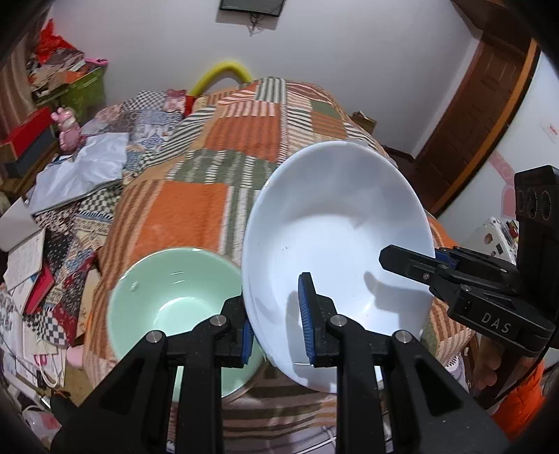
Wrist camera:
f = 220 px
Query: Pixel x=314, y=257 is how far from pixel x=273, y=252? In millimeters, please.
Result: ~33mm
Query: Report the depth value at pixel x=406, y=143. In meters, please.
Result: ~2.019m
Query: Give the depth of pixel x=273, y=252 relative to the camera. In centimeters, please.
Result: ~13.0cm
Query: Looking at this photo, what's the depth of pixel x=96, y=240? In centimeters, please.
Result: ~40.9cm
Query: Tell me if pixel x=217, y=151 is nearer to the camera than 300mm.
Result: no
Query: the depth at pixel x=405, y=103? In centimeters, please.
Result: ~158.9cm
